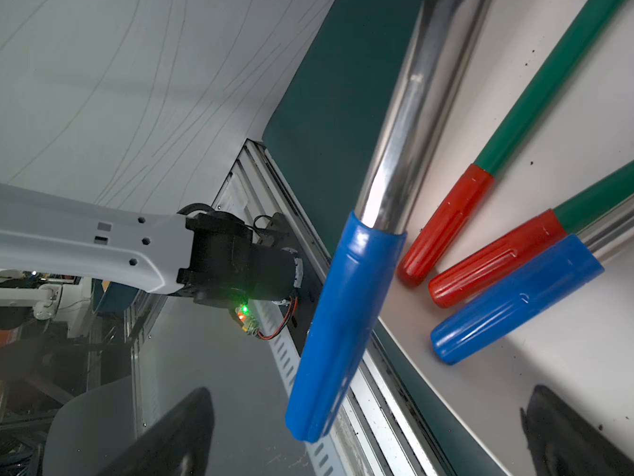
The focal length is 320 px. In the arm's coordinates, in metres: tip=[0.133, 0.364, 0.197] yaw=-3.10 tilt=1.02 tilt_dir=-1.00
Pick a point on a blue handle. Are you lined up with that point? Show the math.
Blue handle: at (565, 268)
Going straight down, the gripper lands at: (530, 379)
Gap right in the image ≈ 0.040 m
Gap up in the image ≈ 0.058 m
Image right, in the arm's axes = (cos(yaw), sin(yaw)) = (cos(-3.10), sin(-3.10)) = (-0.999, -0.042)
Image up, in the arm's axes = (-sin(yaw), cos(yaw)) = (0.042, -0.999)
Move = gap right × image right + gap up × image up = 0.040 × (-0.999, -0.042) + 0.058 × (0.042, -0.999) = (-0.038, -0.060) m
Target = tip + move = (0.133, 0.364) + (-0.038, -0.060) = (0.095, 0.304) m
Length of the move = √((-0.038)² + (-0.060)²) = 0.071 m
Lined up (within 0.02 m)? 0.071 ≥ 0.02, so no
